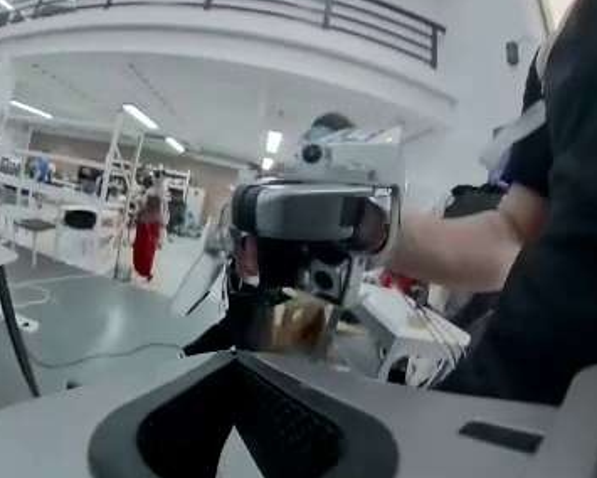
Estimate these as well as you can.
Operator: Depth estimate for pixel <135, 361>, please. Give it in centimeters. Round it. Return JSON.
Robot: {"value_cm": 125}
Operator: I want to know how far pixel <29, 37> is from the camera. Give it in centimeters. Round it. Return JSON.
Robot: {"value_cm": 142}
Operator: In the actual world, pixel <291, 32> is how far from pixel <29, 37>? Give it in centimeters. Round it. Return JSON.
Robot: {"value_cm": 322}
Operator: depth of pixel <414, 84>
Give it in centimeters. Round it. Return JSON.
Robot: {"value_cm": 227}
